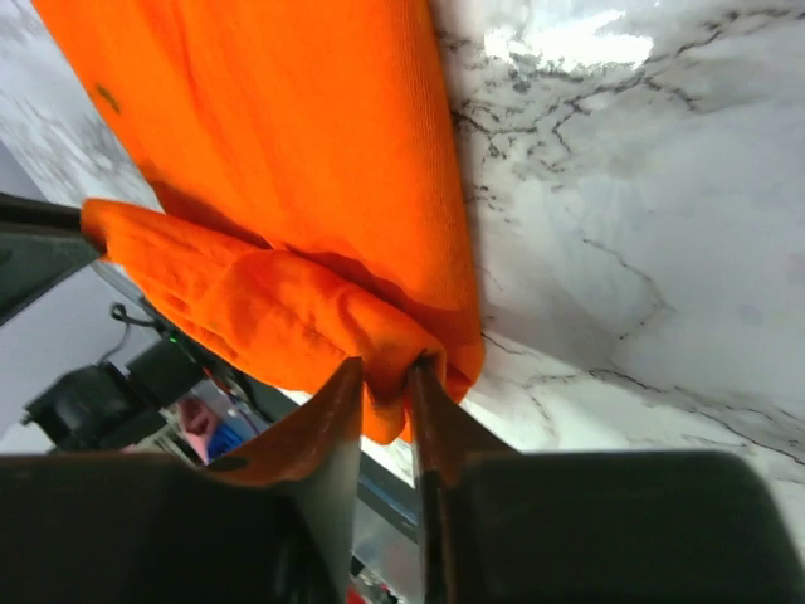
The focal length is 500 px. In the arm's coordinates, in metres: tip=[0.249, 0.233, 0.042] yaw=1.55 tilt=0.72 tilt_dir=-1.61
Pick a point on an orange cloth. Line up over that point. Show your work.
Orange cloth: at (286, 131)
Where the gripper would land: (385, 369)
Gap right in the image: about -0.050 m
Gap up in the image: about 0.054 m
Image right, in the arm's axes = (cos(yaw), sin(yaw)) = (cos(1.55), sin(1.55)) = (0.021, 1.000)
Image up, in the arm's axes = (-sin(yaw), cos(yaw)) = (-1.000, 0.021)
Move = gap right * image right + gap up * image up = -0.050 * (0.021, 1.000) + 0.054 * (-1.000, 0.021) = (-0.055, -0.049) m
Goal = tip + move = (0.249, 0.233) + (-0.055, -0.049) = (0.194, 0.184) m
Distance to move = sqrt((-0.055)^2 + (-0.049)^2) = 0.074 m
Lined up before moving (within 0.02 m)? 0.074 >= 0.02, so no
